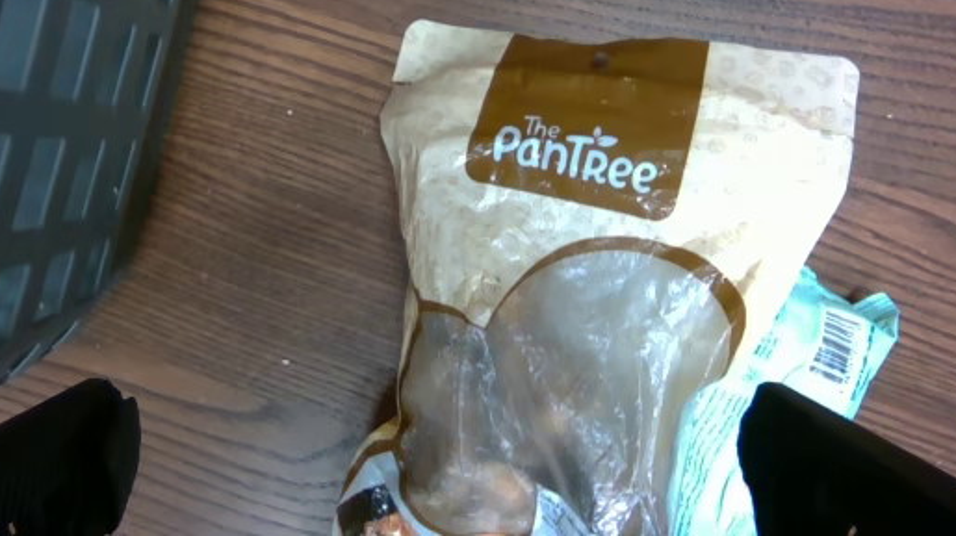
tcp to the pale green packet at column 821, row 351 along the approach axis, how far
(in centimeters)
~9.9 centimeters.
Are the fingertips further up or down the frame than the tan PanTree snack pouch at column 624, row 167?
Down.
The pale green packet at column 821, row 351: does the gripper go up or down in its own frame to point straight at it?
Down.
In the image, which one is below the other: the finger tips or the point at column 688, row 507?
The point at column 688, row 507.
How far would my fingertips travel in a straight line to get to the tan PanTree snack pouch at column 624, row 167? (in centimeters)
~12.8 centimeters.
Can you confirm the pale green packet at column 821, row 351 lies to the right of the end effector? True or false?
True.
